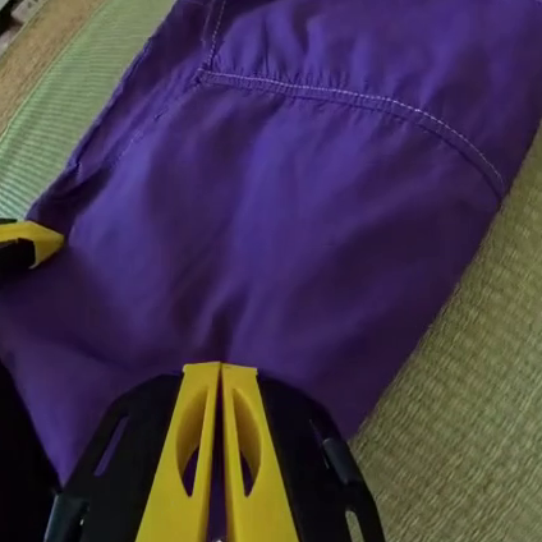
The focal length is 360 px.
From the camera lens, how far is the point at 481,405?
0.20 metres

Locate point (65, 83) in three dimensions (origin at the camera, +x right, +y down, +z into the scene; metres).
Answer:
(-0.289, -0.306, 0.472)

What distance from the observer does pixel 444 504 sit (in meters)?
0.18

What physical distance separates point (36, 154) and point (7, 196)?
0.235 feet

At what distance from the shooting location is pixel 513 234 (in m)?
0.23

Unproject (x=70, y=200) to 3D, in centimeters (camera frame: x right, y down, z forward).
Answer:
(-19.3, -8.1, 32.8)

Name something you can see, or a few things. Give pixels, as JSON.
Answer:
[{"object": "vest", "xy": [315, 177]}]

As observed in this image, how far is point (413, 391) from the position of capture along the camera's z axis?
0.21 metres

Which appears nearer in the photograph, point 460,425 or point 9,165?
point 460,425

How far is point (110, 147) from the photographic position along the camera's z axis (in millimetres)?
345

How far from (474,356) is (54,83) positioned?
64.8cm

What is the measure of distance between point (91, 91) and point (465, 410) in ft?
1.77

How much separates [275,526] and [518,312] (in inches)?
8.78

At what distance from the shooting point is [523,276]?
0.705 feet

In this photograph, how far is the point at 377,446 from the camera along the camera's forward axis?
0.676ft

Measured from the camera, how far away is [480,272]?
22.8 centimetres
